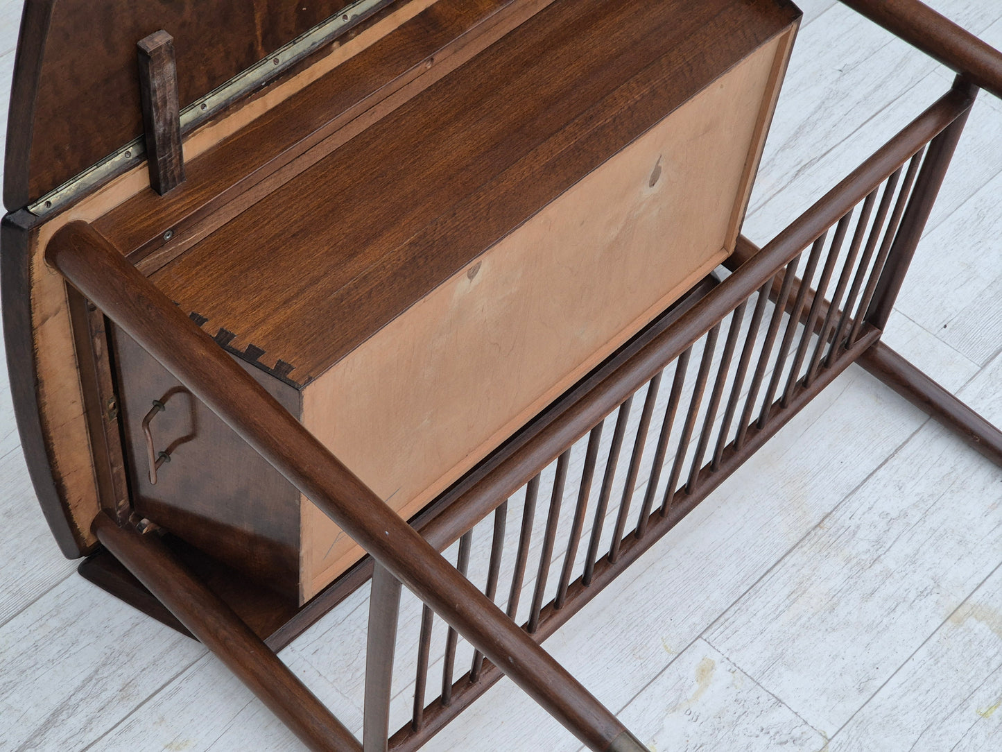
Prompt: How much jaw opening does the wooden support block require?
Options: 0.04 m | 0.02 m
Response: 0.02 m

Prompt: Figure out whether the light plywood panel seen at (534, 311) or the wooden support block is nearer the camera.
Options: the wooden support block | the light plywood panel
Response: the wooden support block

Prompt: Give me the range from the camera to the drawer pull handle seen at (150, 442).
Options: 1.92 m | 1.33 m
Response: 1.33 m

